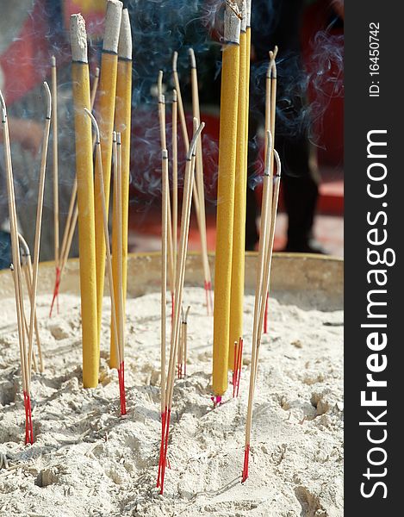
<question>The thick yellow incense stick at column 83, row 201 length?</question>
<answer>0.290 metres</answer>
